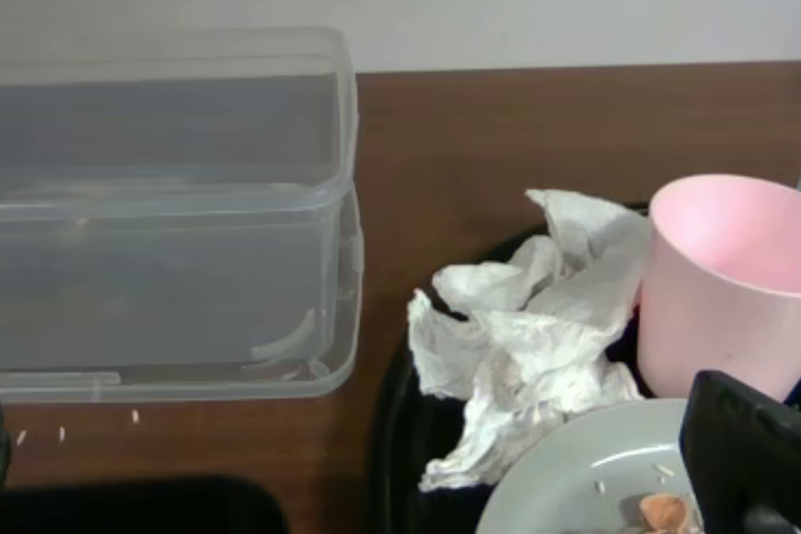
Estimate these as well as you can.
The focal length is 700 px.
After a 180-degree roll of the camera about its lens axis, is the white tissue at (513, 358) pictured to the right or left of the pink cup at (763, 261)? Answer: right
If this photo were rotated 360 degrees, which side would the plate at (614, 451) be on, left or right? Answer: right
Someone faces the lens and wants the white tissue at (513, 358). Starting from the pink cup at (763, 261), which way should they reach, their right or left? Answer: right
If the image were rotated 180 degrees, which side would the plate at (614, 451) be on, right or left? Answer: left
